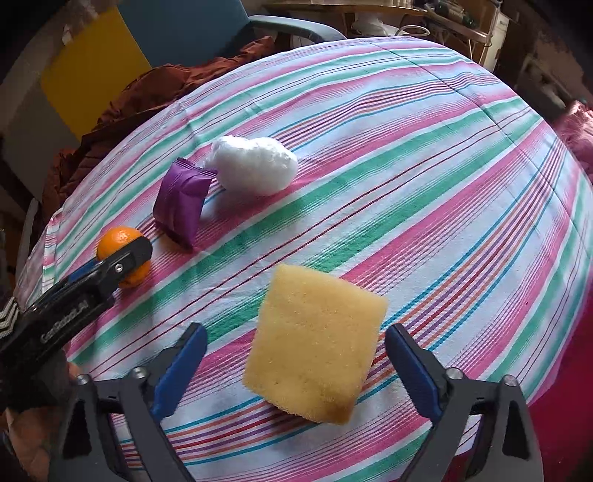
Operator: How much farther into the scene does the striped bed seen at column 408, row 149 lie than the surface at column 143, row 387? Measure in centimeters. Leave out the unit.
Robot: 10
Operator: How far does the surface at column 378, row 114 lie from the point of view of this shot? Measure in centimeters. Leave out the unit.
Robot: 18
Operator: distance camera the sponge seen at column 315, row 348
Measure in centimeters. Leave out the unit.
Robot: 9
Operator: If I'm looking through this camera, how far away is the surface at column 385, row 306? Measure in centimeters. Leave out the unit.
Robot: 10
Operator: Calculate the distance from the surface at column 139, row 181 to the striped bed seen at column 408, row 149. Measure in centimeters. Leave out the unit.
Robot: 28
